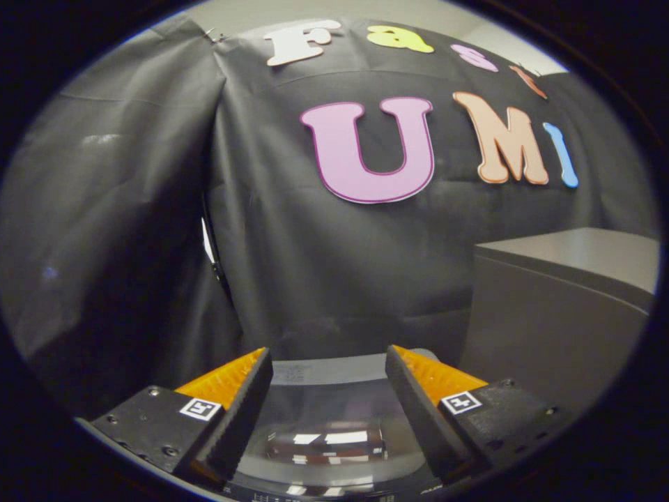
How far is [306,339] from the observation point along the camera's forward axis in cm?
47.4

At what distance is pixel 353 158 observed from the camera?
0.418m

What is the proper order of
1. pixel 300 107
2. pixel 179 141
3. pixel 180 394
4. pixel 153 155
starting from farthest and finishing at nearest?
pixel 300 107 → pixel 179 141 → pixel 153 155 → pixel 180 394

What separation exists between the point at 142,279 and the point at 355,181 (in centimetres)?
41.6

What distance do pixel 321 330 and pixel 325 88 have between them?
61.8 centimetres

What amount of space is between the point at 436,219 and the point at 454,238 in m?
0.062

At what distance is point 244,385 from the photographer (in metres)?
0.088

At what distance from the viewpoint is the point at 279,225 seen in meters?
0.445

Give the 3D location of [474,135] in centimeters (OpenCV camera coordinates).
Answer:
(30.8, -29.5, 36.9)

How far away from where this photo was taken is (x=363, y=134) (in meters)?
0.405

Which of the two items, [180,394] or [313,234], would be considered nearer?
[180,394]

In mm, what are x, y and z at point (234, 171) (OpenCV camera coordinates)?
(-203, -187, 410)

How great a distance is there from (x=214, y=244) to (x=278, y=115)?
1.127 feet

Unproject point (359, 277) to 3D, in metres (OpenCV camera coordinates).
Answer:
(0.050, 0.060, 0.454)

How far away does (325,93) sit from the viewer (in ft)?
1.264

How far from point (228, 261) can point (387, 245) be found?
0.317 m

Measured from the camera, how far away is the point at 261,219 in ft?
1.444

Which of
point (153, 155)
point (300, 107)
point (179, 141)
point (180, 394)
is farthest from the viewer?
point (300, 107)

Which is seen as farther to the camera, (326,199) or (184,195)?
(326,199)

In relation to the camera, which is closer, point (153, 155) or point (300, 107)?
point (153, 155)

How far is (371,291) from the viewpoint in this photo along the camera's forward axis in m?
0.457

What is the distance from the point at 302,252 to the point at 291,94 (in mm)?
409

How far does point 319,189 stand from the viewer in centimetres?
43.5
